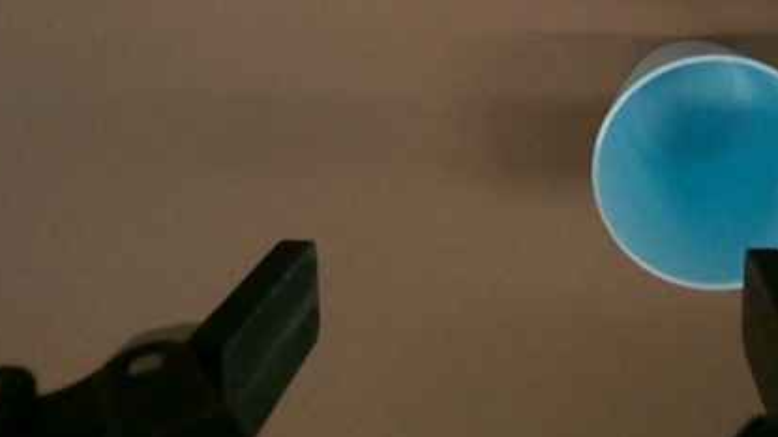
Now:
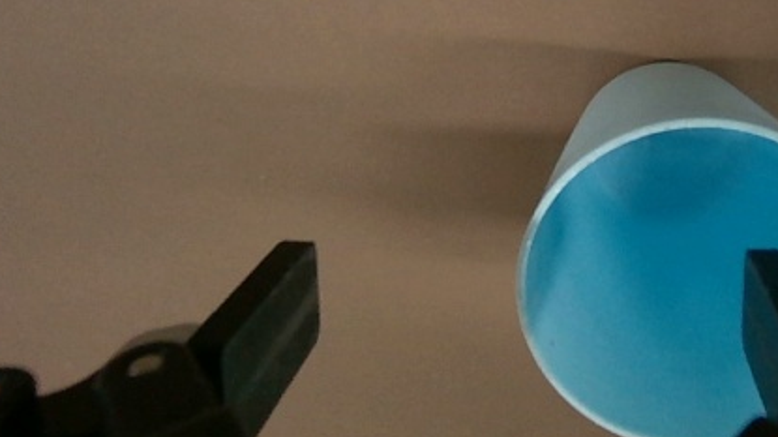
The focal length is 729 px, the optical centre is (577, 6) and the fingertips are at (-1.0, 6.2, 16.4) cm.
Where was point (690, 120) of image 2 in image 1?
[708, 56]
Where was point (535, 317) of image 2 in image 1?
[604, 205]
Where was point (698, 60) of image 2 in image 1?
[711, 37]
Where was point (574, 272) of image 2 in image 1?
[629, 185]
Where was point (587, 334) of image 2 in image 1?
[641, 225]
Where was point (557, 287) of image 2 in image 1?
[618, 192]
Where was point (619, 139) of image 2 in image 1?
[653, 75]
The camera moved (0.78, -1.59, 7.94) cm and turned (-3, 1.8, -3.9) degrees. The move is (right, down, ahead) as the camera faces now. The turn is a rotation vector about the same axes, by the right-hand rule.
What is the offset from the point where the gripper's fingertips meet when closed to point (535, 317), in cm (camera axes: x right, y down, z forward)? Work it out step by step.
In image 1: (604, 205)
Lens distortion: small
Without the rotation = (604, 205) rotated by (3, -1.8, 3.9) degrees = (569, 165)
Disparity in y = 165 - 317 = -152 px
Pixels from centre = 165 - 6 = 159 px
Depth = (focal length * move down - pixels from centre * move ahead) / disparity = (729 * (-1.59) - 159 * 7.94) / (-152) = (-1159.11 - 1262.46) / (-152) = -2421.57 / (-152) = 15.9 cm
Right of the camera = (x - centre x) * depth / focal length = (535 - 577) * 15.9 / 729 = -0.9 cm
Down from the camera = (y - centre y) * depth / focal length = (317 - 6) * 15.9 / 729 = 6.8 cm
From the fingertips = (right, down, depth) - fingertips = (-0.9, 6.8, 15.9) - (-1.0, 6.2, 16.4) = (0.1, 0.6, -0.5) cm
Between the fingers? yes
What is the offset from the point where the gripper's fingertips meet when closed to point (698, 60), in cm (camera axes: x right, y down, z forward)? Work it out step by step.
In image 1: (711, 37)
Lens distortion: small
Without the rotation = (711, 37) rotated by (3, -1.8, 3.9) degrees = (686, 7)
Disparity in y = 7 - 60 = -53 px
Pixels from centre = 7 - 6 = 1 px
Depth = (focal length * move down - pixels from centre * move ahead) / disparity = (729 * (-1.59) - 1 * 7.94) / (-53) = (-1159.11 - 7.94) / (-53) = -1167.05 / (-53) = 22.0 cm
Right of the camera = (x - centre x) * depth / focal length = (698 - 577) * 22.0 / 729 = 3.7 cm
Down from the camera = (y - centre y) * depth / focal length = (60 - 6) * 22.0 / 729 = 1.6 cm
From the fingertips = (right, down, depth) - fingertips = (3.7, 1.6, 22.0) - (-1.0, 6.2, 16.4) = (4.7, -4.6, 5.6) cm
Between the fingers? no
